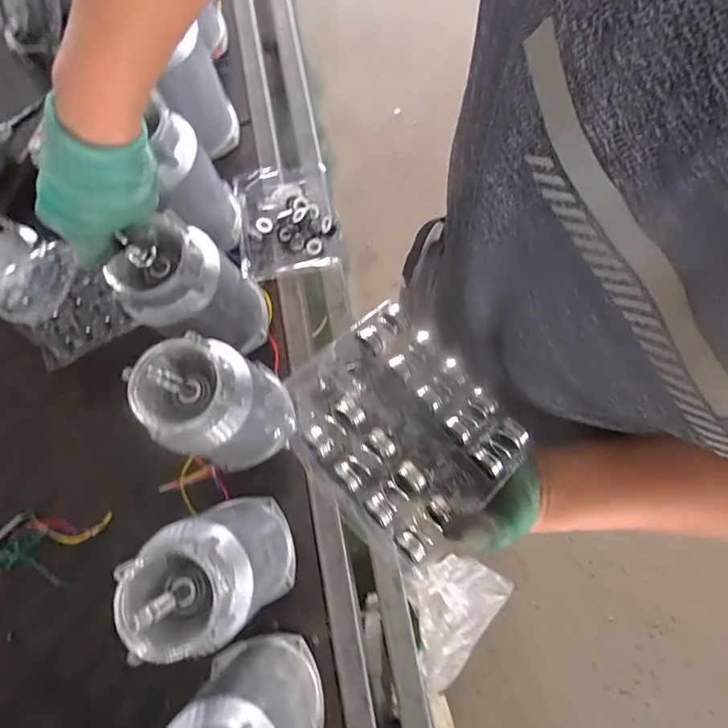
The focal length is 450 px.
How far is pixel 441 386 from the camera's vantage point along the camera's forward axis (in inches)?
13.12

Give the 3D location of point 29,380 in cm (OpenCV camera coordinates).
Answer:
(-50.1, 2.5, 67.7)

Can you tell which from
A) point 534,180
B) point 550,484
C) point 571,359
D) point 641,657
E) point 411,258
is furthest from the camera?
point 641,657

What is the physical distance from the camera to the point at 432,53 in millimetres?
1776

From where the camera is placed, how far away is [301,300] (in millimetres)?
682

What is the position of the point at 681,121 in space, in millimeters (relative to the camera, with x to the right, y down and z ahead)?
(116, -88, 165)

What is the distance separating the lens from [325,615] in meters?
0.58

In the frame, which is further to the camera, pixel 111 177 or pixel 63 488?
pixel 63 488

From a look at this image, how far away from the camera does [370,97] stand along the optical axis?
174.4 centimetres

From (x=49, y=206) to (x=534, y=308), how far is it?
14.56 inches

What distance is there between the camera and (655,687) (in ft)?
4.29

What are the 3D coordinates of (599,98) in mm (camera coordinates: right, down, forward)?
(95, -107, 182)

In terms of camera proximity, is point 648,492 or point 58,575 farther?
point 58,575

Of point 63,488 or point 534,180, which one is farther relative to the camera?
point 63,488

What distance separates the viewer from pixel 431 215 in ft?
5.33

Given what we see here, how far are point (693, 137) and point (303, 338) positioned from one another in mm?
555

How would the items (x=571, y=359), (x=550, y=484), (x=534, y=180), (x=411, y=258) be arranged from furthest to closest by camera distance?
(x=411, y=258), (x=550, y=484), (x=571, y=359), (x=534, y=180)

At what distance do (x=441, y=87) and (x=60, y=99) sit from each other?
1747 millimetres

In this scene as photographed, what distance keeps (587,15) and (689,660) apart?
5.512 feet

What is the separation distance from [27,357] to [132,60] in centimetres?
57.7

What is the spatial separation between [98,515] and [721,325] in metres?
0.70

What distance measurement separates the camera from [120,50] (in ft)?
0.97

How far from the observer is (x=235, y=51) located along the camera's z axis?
2.499 feet
